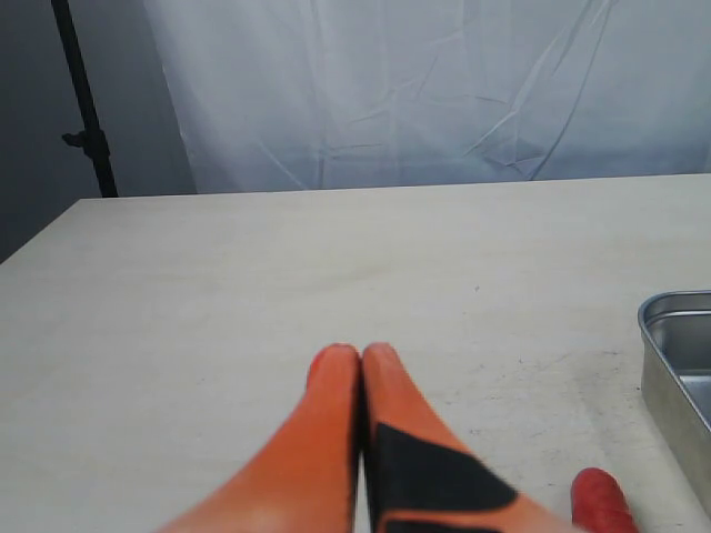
[INFO] the spot at (x=451, y=32) z-depth: 25.5 in.
[INFO] the spot at (x=373, y=80) depth value: 26.8 in.
[INFO] estimated depth of the spot at (x=460, y=147): 28.2 in.
[INFO] estimated depth of the spot at (x=151, y=448): 13.9 in.
[INFO] the spot at (x=330, y=26) compared to the spot at (x=406, y=285), nearer: The spot at (x=406, y=285).
[INFO] line length the spot at (x=330, y=26) to the spot at (x=121, y=461): 20.1 in.
